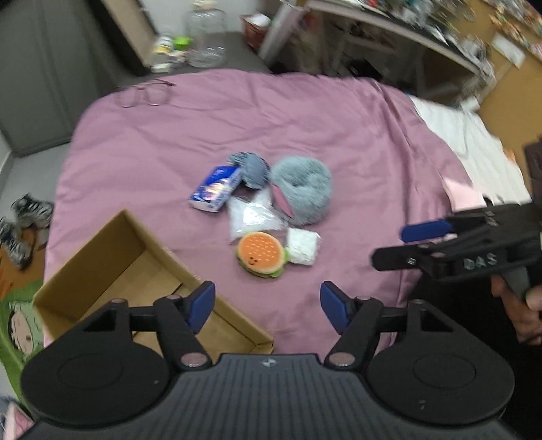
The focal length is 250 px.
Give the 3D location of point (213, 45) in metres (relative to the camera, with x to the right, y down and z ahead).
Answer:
(-0.160, -0.521, 0.582)

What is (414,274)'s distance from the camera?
0.321m

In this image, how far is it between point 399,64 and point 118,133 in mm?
1374

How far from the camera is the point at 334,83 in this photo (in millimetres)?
561

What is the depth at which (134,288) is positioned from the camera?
276mm

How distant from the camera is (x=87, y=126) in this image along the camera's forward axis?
1.316 ft

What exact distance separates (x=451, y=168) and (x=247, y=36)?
0.768 m

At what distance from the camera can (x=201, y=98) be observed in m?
0.469

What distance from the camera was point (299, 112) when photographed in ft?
1.591

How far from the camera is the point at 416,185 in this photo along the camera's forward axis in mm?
439

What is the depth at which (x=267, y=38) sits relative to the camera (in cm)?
62.1

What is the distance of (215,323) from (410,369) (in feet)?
0.849

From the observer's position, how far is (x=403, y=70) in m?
1.065

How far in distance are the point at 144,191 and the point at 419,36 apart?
2.864 ft

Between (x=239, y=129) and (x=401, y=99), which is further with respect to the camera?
(x=401, y=99)

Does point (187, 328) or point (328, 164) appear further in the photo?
point (328, 164)

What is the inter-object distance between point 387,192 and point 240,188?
9.89 inches

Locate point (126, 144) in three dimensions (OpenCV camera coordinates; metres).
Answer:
(-0.254, -0.145, 0.383)

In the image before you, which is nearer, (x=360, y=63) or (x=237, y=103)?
(x=237, y=103)

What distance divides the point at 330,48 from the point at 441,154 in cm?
64.5

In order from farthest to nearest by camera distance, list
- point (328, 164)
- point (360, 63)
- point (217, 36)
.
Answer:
point (360, 63) → point (217, 36) → point (328, 164)

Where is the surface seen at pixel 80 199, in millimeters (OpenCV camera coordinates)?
(-303, -42, 324)

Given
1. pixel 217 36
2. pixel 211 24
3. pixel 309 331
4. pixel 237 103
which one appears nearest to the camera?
pixel 309 331
